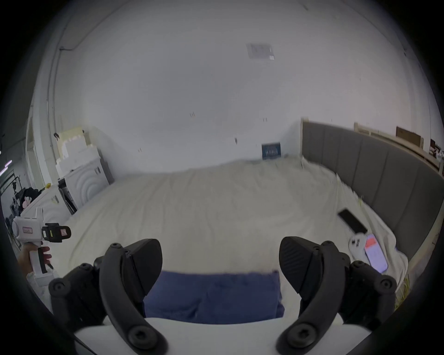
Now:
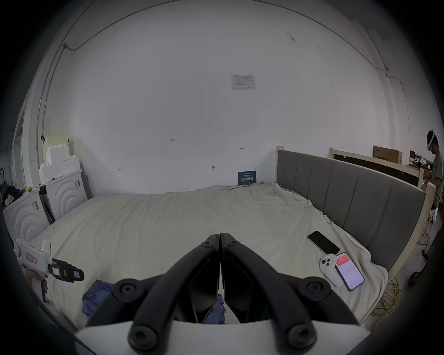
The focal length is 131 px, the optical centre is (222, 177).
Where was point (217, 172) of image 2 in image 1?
[240, 146]
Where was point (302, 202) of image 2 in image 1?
[331, 177]
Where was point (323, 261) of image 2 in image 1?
[353, 242]
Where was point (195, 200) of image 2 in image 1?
[219, 175]
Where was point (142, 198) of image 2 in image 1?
[164, 176]
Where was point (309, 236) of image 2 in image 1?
[338, 214]
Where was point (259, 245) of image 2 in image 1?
[290, 220]
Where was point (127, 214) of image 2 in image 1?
[150, 194]
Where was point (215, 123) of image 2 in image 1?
[235, 95]
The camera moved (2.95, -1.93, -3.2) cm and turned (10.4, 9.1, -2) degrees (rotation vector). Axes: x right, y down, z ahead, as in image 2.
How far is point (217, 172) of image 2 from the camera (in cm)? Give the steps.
Match in image 1: (240, 146)
Lens distortion: small
Without the rotation = (240, 146) rotated by (-10.4, -9.1, 2) degrees = (219, 171)
Shift in x = 219 - 217 = 2 px, too small to triangulate
Estimated depth: about 121.0 cm
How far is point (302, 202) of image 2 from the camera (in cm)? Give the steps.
Match in image 1: (331, 177)
Lens distortion: too large to triangulate
Estimated depth: about 68.7 cm
